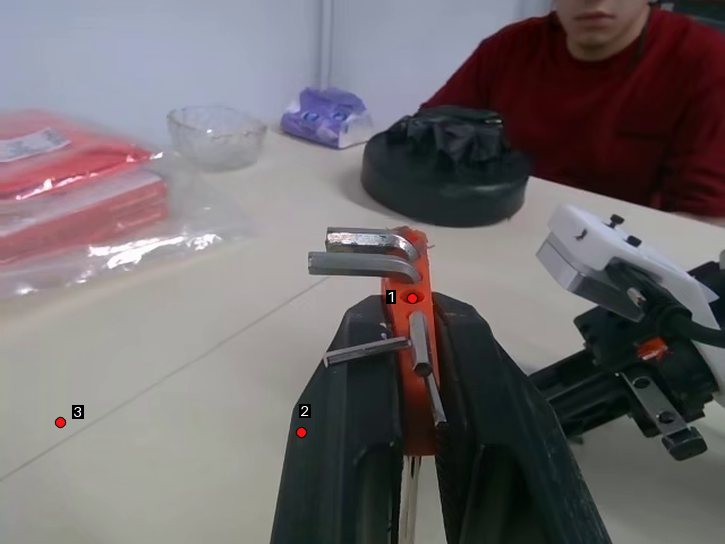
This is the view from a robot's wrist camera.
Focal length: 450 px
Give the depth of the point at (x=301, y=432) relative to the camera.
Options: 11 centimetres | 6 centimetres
6 centimetres
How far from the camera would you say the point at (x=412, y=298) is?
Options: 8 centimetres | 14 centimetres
8 centimetres
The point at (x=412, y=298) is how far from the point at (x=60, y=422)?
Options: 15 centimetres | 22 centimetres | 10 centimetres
22 centimetres
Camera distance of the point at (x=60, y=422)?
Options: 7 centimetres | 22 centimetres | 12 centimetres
22 centimetres
